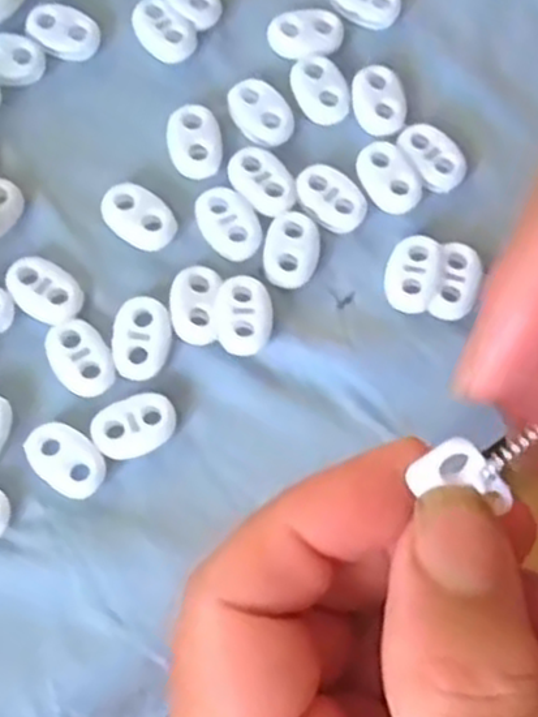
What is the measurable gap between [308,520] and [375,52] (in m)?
0.187

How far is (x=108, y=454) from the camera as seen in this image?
241 millimetres

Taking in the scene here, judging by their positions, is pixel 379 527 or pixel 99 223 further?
pixel 99 223

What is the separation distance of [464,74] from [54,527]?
17.9 cm

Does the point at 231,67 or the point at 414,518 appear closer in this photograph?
the point at 414,518

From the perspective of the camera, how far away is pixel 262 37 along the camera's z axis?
0.290 meters

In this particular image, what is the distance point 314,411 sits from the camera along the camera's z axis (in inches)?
9.93

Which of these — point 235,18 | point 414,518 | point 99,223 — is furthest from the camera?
point 235,18

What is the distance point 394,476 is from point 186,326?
0.384 feet

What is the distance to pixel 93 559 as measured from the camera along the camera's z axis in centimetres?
23.2

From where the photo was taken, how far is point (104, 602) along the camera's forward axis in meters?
0.230

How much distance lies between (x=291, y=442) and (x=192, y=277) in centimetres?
5.3

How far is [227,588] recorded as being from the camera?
5.49 inches

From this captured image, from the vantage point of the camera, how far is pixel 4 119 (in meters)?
0.275

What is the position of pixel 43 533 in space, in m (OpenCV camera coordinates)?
(-0.058, 0.045, 0.235)

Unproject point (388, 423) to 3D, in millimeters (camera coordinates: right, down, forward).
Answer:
(32, 17, 252)

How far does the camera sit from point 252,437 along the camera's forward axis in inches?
9.85

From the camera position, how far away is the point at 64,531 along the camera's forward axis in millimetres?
235

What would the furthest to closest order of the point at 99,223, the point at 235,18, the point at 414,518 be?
the point at 235,18 → the point at 99,223 → the point at 414,518

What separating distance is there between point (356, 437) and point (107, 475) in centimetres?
6.7

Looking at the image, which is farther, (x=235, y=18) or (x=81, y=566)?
(x=235, y=18)

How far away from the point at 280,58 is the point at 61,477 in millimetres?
141

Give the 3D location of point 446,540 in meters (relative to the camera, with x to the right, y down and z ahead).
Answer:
(0.027, 0.028, 0.143)
